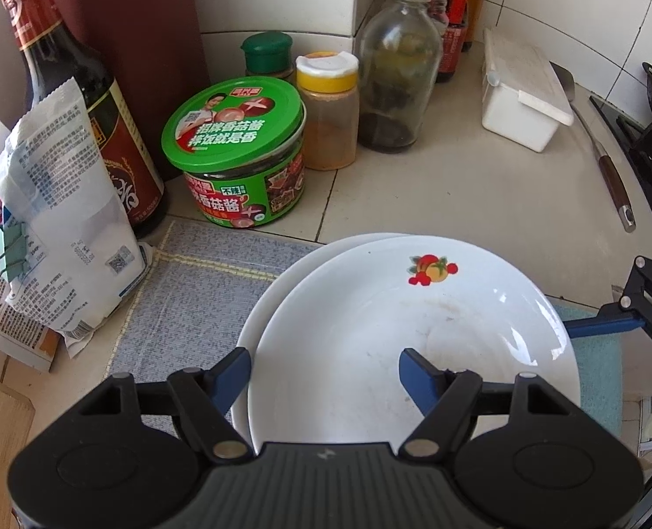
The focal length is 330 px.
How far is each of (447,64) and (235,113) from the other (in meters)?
0.311

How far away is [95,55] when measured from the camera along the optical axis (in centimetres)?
13.7

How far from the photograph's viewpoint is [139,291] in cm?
22.1

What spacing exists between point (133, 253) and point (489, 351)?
237mm

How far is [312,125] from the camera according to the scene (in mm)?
248

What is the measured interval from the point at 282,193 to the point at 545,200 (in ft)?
0.876

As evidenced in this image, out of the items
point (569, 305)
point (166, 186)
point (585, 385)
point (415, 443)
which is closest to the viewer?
point (415, 443)

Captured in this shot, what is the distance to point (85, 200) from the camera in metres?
0.158

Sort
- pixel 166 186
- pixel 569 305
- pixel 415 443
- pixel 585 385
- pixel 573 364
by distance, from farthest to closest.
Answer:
pixel 166 186
pixel 569 305
pixel 585 385
pixel 573 364
pixel 415 443

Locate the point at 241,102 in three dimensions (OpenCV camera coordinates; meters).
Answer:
(-0.061, -0.118, 0.212)

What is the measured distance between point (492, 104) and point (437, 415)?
0.355 metres

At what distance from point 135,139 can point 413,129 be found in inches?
9.46

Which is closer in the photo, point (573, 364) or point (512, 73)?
point (573, 364)

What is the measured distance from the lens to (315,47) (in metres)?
0.242

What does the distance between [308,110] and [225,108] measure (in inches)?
2.56

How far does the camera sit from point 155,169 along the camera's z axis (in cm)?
23.4

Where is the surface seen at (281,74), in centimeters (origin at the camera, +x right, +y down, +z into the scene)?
(-3.6, -15.6, 23.3)

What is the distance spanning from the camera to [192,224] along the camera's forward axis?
251 millimetres

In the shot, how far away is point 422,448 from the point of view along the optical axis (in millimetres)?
60

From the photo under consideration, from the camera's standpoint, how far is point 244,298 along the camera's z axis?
0.725 feet

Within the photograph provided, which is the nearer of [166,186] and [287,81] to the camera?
[287,81]

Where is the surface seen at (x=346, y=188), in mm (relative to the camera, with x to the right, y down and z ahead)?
(17, -66, 276)

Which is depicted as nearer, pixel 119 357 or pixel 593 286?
pixel 119 357
